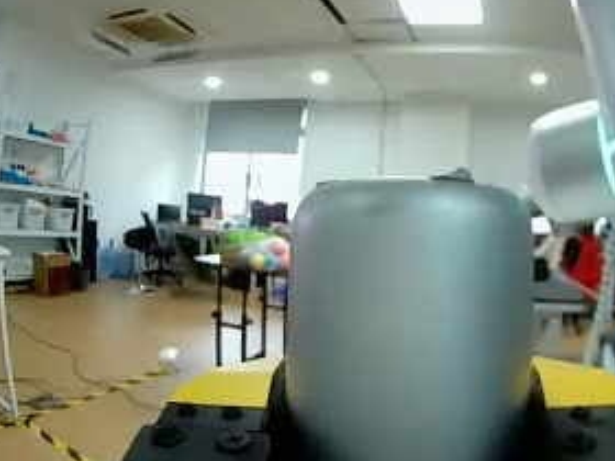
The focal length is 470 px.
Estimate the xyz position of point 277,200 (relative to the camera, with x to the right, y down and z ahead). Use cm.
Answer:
(-35.6, -34.5, 555.2)

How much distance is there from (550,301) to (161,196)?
17.282 ft

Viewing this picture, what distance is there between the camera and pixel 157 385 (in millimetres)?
2438

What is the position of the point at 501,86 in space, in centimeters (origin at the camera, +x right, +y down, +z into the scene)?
(205.1, -152.9, 448.1)

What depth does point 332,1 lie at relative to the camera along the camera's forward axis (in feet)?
10.657

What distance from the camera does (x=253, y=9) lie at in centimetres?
350.5

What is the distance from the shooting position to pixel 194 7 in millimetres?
3501

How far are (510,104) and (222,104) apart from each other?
11.804ft

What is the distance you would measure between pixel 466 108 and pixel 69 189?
4.397 metres

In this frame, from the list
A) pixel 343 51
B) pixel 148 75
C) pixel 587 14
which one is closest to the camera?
pixel 587 14

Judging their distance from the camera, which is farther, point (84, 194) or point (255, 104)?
point (255, 104)

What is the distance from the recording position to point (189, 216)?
5.915 m

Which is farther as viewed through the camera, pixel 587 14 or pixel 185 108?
pixel 185 108

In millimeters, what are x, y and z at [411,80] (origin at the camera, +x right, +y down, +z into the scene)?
(1074, -1584, 4627)

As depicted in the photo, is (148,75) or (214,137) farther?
(214,137)

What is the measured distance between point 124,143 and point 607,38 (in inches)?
226.06

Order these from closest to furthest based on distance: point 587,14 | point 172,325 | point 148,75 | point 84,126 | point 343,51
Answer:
1. point 587,14
2. point 172,325
3. point 343,51
4. point 84,126
5. point 148,75

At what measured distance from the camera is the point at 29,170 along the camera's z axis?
415.0cm

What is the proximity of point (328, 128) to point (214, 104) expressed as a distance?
170.3cm

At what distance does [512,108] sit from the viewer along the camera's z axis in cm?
453.4

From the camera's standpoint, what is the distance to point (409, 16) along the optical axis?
3.305m

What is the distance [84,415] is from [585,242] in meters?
4.043

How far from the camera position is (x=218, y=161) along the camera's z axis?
19.360 ft
